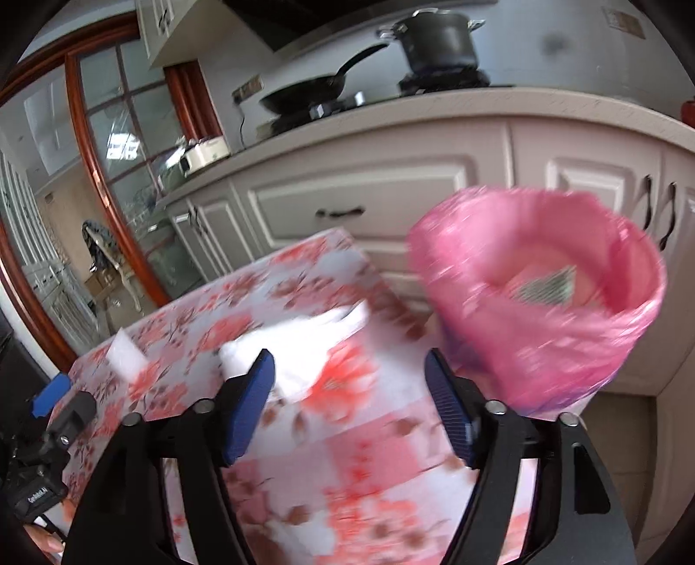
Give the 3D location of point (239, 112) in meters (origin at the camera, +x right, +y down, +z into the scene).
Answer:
(-0.621, -0.990, 1.195)

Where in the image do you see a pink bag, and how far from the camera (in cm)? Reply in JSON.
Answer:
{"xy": [539, 304], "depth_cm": 12.4}

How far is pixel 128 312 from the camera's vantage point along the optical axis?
225.0cm

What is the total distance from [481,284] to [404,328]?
4.19 inches

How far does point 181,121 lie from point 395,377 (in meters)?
1.83

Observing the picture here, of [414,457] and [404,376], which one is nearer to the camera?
[414,457]

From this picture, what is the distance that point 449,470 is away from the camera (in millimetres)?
133

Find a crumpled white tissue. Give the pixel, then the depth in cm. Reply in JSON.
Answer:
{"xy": [300, 343], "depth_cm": 20.5}

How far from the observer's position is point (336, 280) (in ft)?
1.13

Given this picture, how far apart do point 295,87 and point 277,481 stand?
86.1 cm

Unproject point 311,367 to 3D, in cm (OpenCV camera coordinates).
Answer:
(-3.0, 6.4, 20.4)

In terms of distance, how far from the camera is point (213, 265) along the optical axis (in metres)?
1.18

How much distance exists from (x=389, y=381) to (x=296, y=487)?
0.11 meters

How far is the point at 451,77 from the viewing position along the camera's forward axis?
16.89 inches

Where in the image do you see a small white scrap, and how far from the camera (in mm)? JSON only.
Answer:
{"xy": [126, 354], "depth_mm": 281}

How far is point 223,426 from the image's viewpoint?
0.07m

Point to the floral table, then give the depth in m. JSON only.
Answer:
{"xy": [348, 456], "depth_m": 0.161}

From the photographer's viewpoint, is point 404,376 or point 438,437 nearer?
point 438,437

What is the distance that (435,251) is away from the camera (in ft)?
0.65

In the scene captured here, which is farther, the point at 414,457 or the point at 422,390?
the point at 422,390

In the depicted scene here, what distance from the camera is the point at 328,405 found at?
201mm
